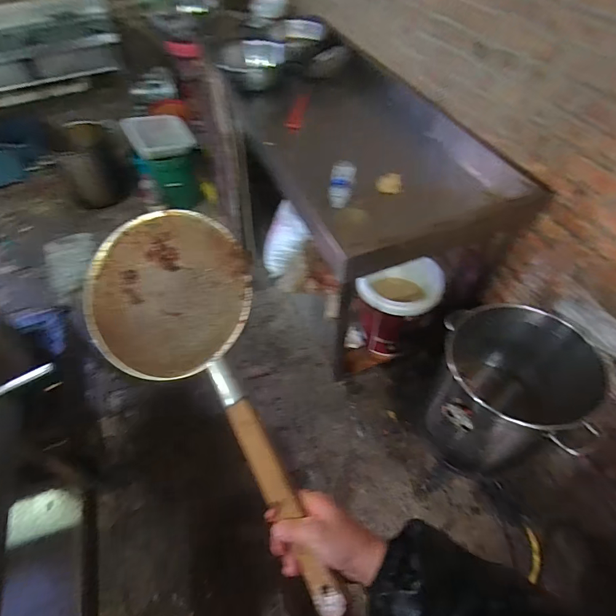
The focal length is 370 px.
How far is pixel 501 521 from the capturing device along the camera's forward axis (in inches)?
48.50

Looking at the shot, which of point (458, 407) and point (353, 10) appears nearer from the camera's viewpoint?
point (458, 407)

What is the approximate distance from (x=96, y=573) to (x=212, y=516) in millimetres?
461

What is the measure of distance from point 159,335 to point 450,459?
116.4cm

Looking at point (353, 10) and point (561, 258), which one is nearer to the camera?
point (561, 258)

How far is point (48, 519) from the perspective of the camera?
121.4 cm

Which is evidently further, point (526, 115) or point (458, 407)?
point (526, 115)

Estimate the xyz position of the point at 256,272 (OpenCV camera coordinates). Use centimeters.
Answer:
(-32.1, -19.6, 232.5)

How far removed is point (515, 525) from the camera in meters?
1.198

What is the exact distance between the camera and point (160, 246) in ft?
2.314

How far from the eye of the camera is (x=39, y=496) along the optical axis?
4.200ft

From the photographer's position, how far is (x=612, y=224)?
44.08 inches

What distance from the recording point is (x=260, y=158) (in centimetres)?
194.6

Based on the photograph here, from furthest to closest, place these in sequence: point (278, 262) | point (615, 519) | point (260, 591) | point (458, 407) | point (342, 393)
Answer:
point (278, 262)
point (342, 393)
point (260, 591)
point (615, 519)
point (458, 407)

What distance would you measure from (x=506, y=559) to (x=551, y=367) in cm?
68.6

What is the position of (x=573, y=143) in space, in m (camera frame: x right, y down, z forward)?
(0.758, -0.456, 1.186)

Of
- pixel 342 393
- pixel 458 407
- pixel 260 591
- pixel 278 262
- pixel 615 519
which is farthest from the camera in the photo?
pixel 278 262

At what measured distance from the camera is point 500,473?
1241 millimetres

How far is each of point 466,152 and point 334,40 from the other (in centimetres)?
104.4

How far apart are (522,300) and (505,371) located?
1.004 ft

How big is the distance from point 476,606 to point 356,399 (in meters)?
1.401

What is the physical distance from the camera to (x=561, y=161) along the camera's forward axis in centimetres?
122.0

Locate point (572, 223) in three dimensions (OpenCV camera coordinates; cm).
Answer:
(79.6, -24.0, 121.4)
